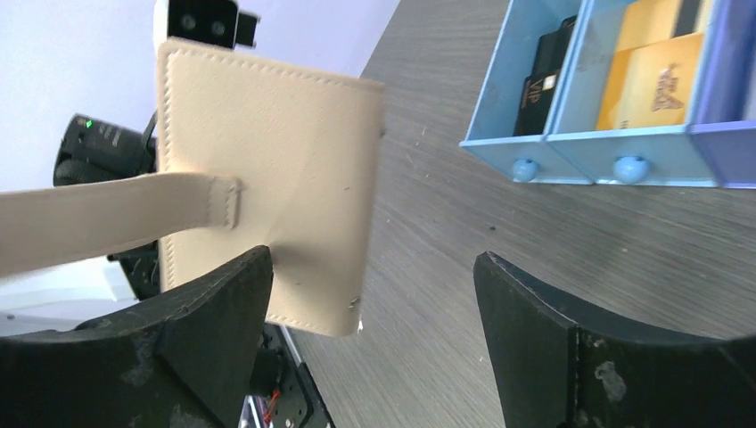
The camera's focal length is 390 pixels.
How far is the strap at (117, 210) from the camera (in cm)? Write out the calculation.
Actual size ≈ 2.3 cm
Edges: (114, 180), (123, 251)
Size in pixels = √((123 − 114)² + (251 − 180)²) = 72 px
Depth = focal length × actual size / size in pixels = 390 × 2.3 / 72 = 12.5 cm
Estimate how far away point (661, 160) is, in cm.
22.7
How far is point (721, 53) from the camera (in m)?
0.196
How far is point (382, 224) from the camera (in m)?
0.476
